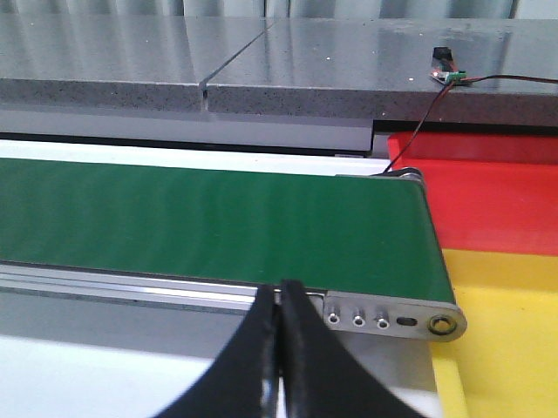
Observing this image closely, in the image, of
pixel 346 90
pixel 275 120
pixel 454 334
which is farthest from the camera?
pixel 275 120

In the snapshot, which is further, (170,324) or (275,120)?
(275,120)

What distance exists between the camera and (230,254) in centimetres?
28.6

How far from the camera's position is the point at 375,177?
37.5cm

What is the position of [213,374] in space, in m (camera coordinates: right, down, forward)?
(-0.012, 0.030, 0.073)

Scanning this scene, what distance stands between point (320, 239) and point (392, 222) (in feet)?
0.191

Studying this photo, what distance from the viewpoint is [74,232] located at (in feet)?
1.026

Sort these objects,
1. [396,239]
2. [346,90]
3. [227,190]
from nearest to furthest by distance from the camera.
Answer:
[396,239] < [227,190] < [346,90]

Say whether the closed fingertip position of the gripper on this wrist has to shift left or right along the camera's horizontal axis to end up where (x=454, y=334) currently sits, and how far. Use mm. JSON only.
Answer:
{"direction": "right", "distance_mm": 98}

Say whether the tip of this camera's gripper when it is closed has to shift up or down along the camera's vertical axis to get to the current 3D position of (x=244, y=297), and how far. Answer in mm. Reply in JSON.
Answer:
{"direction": "down", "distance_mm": 28}

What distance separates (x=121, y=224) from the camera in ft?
1.053

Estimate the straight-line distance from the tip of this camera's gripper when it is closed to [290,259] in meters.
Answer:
0.164

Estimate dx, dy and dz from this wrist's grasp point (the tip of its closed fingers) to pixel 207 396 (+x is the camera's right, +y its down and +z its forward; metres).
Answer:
(-0.012, -0.002, -0.051)

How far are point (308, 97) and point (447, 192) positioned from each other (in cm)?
20.1

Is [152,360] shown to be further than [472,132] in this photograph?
No

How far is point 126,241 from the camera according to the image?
0.990 ft

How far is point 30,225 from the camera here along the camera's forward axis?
0.322 meters

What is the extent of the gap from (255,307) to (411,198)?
0.882 feet

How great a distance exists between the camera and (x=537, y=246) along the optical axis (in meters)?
0.391

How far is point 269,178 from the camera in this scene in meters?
0.378

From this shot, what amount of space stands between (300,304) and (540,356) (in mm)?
266

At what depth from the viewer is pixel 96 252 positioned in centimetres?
29.1

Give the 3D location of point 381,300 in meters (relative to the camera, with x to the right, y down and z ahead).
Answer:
(0.057, 0.058, 0.245)

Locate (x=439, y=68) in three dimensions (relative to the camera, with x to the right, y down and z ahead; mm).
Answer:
(205, -171, 557)

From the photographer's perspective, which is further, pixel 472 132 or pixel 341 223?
pixel 472 132

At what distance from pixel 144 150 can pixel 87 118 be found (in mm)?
97

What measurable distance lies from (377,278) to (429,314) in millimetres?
36
